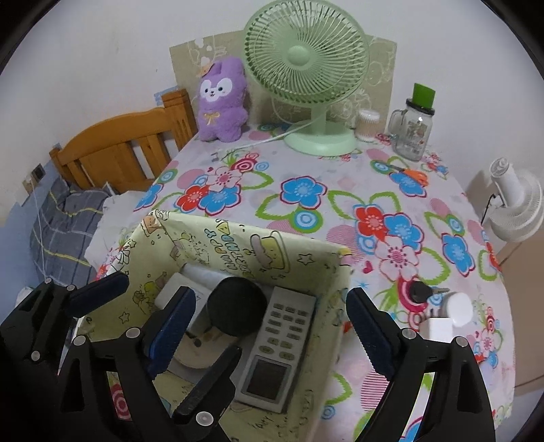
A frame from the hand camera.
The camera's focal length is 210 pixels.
The range from the camera to the surface at (147, 307) is 0.190 m.
The surface at (231, 69) appears at a camera distance of 0.384 m.
From the look of it, the surface at (400, 268) is 0.236 m from the camera.
The actual distance between the surface at (400, 268) and the surface at (147, 307) is close to 0.310 m.
Seen from the camera, the surface at (371, 286) lies at a depth of 0.226 m.
The surface at (117, 137) is at a depth of 0.551 m.
The depth of the surface at (424, 164) is 0.390 m.
